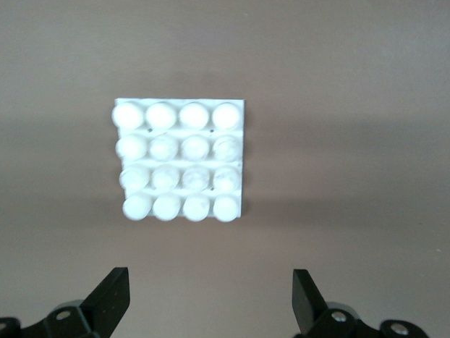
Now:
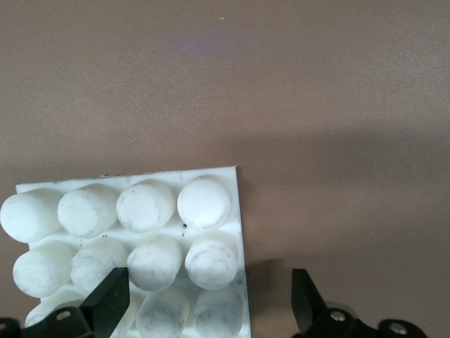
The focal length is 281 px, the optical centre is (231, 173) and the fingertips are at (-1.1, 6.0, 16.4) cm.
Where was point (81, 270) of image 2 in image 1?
[157, 146]
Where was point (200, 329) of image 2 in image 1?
[217, 183]
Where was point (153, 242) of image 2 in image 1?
[195, 136]
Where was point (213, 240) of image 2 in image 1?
[229, 137]
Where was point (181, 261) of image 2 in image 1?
[210, 148]
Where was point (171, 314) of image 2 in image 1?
[202, 175]
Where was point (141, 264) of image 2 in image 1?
[189, 147]
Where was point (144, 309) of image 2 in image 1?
[188, 171]
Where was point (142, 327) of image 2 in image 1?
[186, 181]
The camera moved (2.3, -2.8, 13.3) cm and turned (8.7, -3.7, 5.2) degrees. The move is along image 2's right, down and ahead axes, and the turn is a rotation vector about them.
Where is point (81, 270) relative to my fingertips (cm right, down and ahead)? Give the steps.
Same point in image 1: (157, 146)
Lens distortion: small
With the camera's turn undone = (157, 146) rotated by (-8.7, 3.7, -5.2) degrees = (176, 195)
Parallax in x = 176 - 81 = 95 px
Pixels from centre = 176 - 231 = -55 px
Depth = (focal length · move right - pixels from centre · move ahead) / parallax = (281 · 2.3 - (-55) · 13.3) / 95 = (646.3 - (-731.5)) / 95 = 1377.8 / 95 = 14.5 cm
Right of the camera ≈ -7.9 cm
Down from the camera ≈ 5.1 cm
From the fingertips = (right, down, depth) - fingertips = (-7.9, 5.1, 14.5) - (-1.1, 6.0, 16.4) = (-6.8, -0.9, -1.9) cm
Would closing now pinch that exact spot? no
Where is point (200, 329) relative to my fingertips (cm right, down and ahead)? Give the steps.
Same point in image 1: (217, 183)
Lens distortion: small
With the camera's turn undone = (217, 183) rotated by (-8.7, 3.7, -5.2) degrees = (238, 227)
Parallax in y = 227 - 329 = -102 px
Pixels from centre = 227 - 173 = 54 px
Depth = (focal length · move down - pixels from centre · move ahead) / parallax = (281 · (-2.8) - 54 · 13.3) / (-102) = (-786.8 - 718.2) / (-102) = -1505 / (-102) = 14.8 cm
Right of the camera ≈ -1.7 cm
Down from the camera ≈ 8.4 cm
From the fingertips = (right, down, depth) - fingertips = (-1.7, 8.4, 14.8) - (-1.1, 6.0, 16.4) = (-0.6, 2.4, -1.6) cm
Would closing now pinch that exact spot? no
